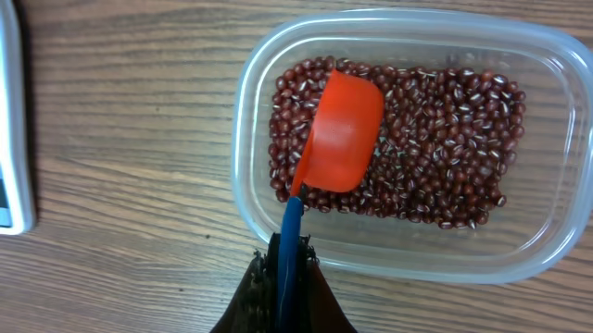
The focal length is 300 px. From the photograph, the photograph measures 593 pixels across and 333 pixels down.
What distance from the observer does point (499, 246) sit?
0.205m

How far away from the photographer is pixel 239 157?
0.464 ft

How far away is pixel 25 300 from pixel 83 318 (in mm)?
54

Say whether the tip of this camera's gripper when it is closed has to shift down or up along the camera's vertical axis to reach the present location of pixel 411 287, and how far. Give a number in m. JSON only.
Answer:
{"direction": "down", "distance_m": 0.053}

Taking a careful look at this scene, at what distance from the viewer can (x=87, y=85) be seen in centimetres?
22.3

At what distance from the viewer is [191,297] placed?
0.775 ft

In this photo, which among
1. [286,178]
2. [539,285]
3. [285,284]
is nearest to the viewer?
[285,284]

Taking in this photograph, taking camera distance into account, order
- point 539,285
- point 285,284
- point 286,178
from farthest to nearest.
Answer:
point 539,285
point 286,178
point 285,284

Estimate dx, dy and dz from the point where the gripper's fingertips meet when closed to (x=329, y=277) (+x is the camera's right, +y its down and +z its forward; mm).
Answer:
(26, 48, 127)

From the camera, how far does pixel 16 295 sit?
25.5 cm

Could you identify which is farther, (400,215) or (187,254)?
(187,254)

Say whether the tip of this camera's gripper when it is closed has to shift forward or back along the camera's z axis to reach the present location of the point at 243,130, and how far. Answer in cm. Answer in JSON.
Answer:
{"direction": "forward", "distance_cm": 4.5}

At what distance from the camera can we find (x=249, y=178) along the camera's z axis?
0.146 m

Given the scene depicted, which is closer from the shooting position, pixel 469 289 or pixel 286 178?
pixel 286 178

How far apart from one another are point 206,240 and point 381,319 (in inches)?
5.64

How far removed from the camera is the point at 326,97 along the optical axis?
0.151 m

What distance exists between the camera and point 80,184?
234 mm

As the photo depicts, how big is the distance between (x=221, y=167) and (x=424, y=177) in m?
0.137

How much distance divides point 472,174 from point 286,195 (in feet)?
0.352

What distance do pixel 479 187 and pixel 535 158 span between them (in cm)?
6.1

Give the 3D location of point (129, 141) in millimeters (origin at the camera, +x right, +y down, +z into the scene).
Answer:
(-124, -18, 225)

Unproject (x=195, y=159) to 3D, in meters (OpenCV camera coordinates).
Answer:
(-0.073, -0.004, 0.221)

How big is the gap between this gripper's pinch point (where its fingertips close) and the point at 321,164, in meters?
0.071

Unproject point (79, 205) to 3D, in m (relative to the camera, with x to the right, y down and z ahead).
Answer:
(-0.171, 0.032, 0.237)

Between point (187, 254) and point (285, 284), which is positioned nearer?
point (285, 284)

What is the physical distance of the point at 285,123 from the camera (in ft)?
0.558

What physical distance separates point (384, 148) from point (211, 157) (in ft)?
0.397
